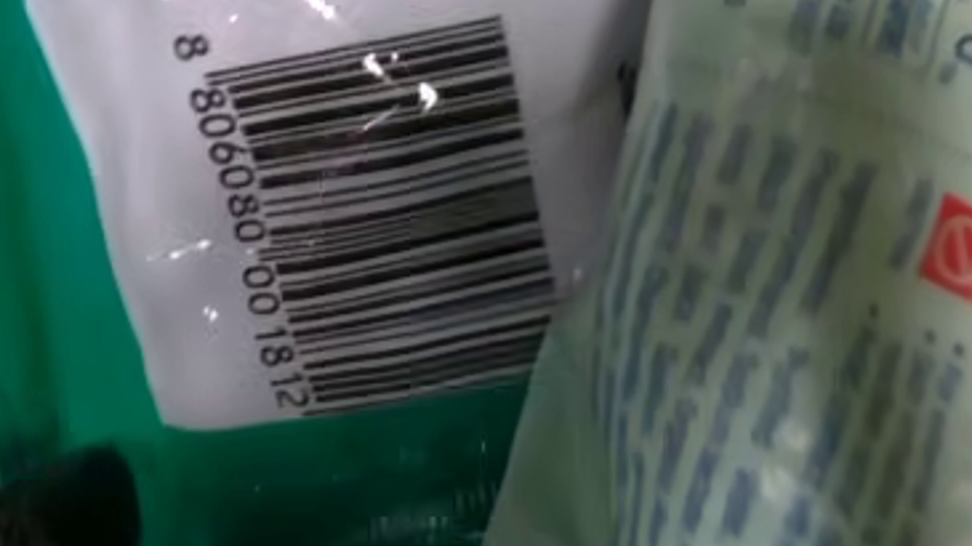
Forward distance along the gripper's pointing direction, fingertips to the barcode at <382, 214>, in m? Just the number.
0.040
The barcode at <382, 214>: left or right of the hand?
left
